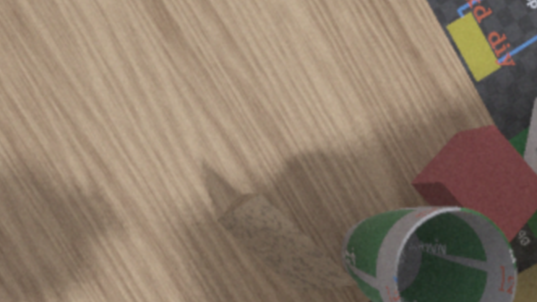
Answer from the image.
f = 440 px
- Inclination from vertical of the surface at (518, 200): 90 degrees
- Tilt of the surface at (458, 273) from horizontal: 85 degrees
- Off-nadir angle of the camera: 13 degrees
